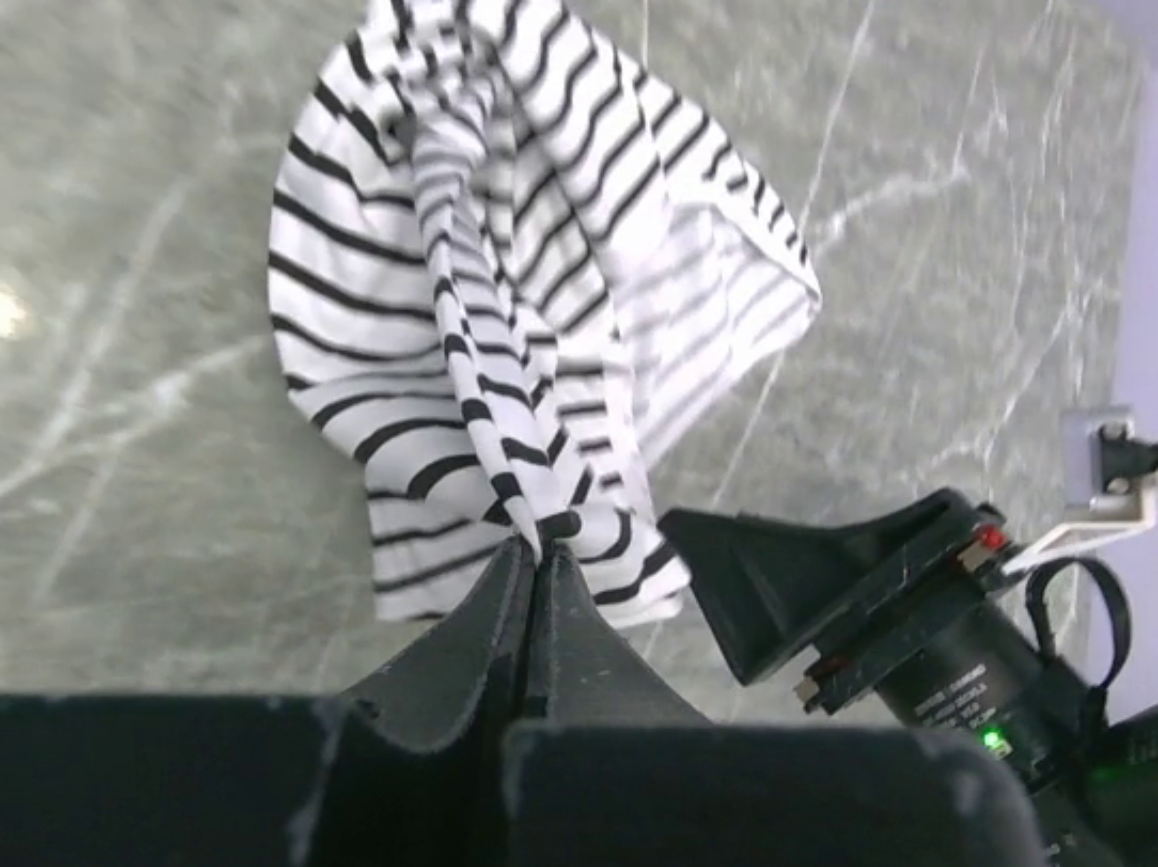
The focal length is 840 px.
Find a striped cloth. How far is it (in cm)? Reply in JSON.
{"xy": [533, 261], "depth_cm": 36.2}
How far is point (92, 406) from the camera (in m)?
0.29
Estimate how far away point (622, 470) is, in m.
0.40
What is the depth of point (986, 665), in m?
0.28
